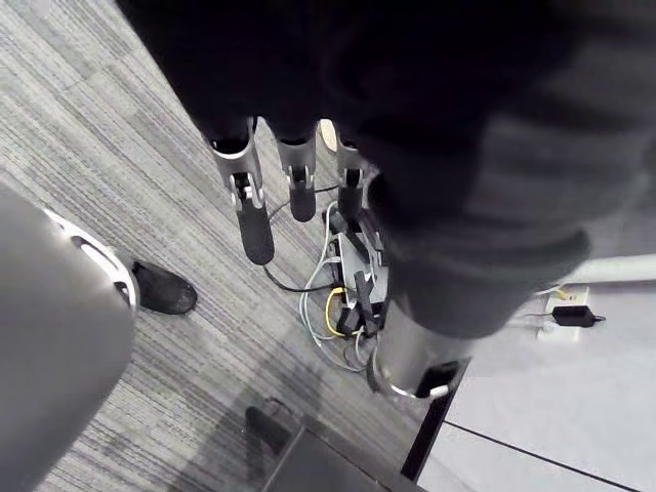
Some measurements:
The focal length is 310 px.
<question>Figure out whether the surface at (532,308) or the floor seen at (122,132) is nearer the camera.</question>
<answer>The floor seen at (122,132)</answer>
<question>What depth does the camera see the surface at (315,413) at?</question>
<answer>Approximately 63.3 centimetres</answer>
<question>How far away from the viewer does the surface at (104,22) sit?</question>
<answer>Approximately 53.8 centimetres</answer>
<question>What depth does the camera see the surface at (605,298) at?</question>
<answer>Approximately 69.7 centimetres</answer>
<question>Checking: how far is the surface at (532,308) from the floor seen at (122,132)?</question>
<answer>Approximately 97.6 centimetres</answer>
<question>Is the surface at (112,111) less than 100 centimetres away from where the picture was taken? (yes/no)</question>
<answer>Yes</answer>
